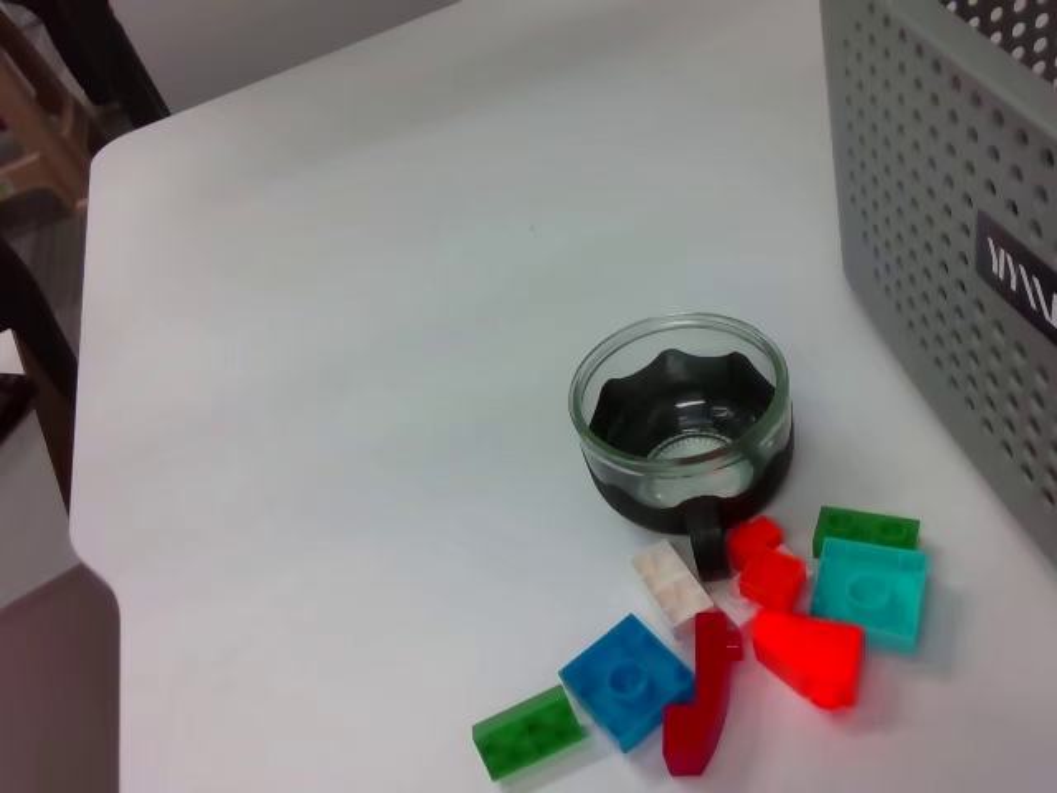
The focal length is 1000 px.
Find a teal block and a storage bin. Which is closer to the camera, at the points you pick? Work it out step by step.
Teal block: at (869, 590), depth ≈ 31.9 cm
Storage bin: at (943, 199), depth ≈ 28.9 cm
Comparison: 28.9 < 31.9
Closer to the camera: storage bin
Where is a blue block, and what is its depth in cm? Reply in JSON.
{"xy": [628, 679], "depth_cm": 31.9}
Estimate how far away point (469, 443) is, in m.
0.43
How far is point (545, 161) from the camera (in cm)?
56.5
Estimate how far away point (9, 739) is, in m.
0.80
